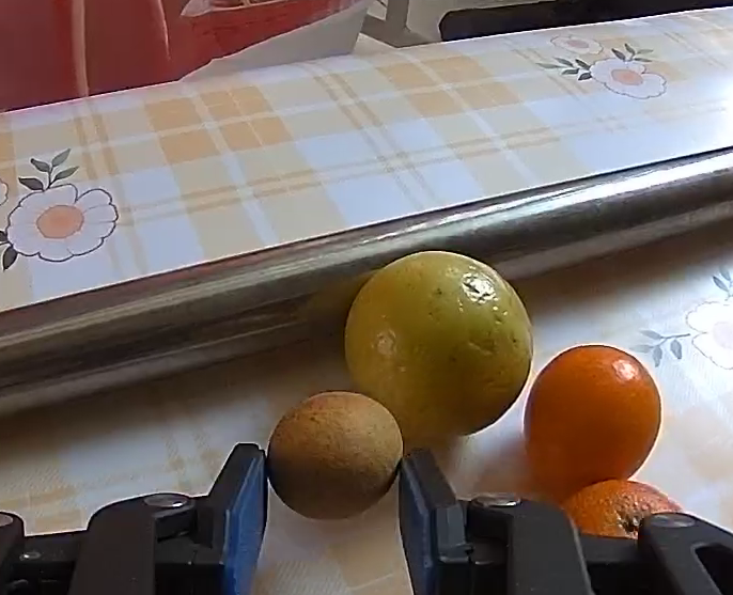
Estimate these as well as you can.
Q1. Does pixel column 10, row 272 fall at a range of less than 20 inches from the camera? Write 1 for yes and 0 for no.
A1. 1

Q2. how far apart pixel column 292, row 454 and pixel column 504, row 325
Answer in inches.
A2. 2.7

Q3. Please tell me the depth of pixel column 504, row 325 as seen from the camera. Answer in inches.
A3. 7.5

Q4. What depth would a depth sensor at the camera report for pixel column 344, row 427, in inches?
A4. 5.8

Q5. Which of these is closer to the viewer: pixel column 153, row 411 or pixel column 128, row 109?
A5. pixel column 153, row 411

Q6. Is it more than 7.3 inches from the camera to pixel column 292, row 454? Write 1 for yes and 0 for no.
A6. 0

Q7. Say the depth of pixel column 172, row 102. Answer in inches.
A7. 12.4

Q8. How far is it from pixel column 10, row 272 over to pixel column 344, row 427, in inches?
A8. 5.7

